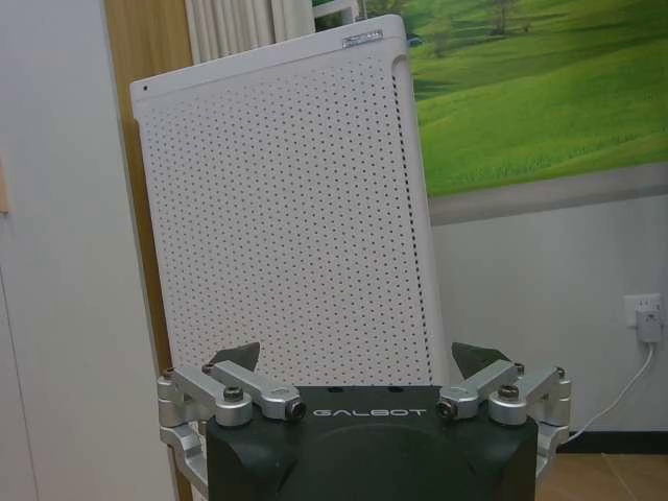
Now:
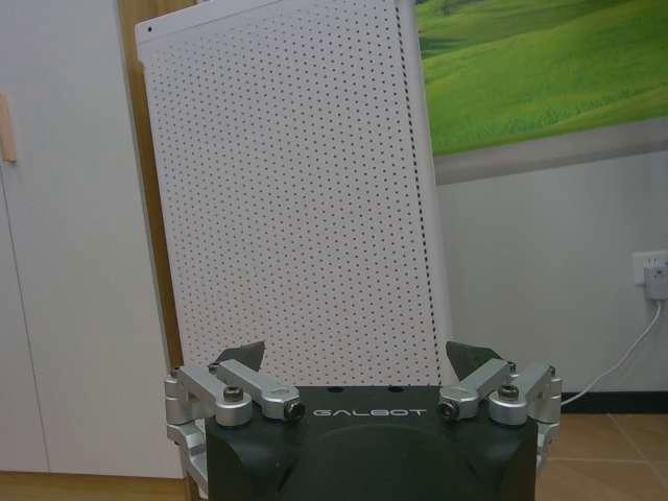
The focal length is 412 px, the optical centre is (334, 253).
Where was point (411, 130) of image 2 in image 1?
[409, 198]
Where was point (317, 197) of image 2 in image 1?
[315, 261]
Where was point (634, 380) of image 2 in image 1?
[627, 420]
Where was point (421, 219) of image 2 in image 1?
[418, 286]
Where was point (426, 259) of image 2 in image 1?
[424, 325]
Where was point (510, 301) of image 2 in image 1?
[505, 340]
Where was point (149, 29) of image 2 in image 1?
[145, 88]
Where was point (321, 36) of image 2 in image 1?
[318, 99]
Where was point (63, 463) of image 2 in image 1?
out of view
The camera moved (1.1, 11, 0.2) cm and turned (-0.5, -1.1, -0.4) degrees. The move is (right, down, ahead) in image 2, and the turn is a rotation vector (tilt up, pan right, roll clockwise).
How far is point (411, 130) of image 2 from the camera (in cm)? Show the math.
Match in image 1: (409, 198)
Lens distortion: small
Corrected for the turn = (409, 198) rotated by (0.5, 1.1, 0.4) degrees = (418, 195)
Parallax in y = 195 − 130 = 65 px
Pixels from centre = 195 − 253 = -58 px
Depth = (focal length × move down − pixels from centre × move ahead) ÷ parallax = (412 × 11 − (-58) × 0.2) ÷ 65 = (4532 − (-11.6)) ÷ 65 = 4543.6 ÷ 65 = 69.9 cm
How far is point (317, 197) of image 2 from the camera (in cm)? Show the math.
Match in image 1: (315, 261)
Lens distortion: small
Corrected for the turn = (315, 261) rotated by (0.5, 1.1, 0.4) degrees = (323, 257)
Parallax in y = 257 − 197 = 60 px
Pixels from centre = 257 − 253 = 4 px
Depth = (focal length × move down − pixels from centre × move ahead) ÷ parallax = (412 × 11 − 4 × 0.2) ÷ 60 = (4532 − 0.8) ÷ 60 = 4531.2 ÷ 60 = 75.5 cm
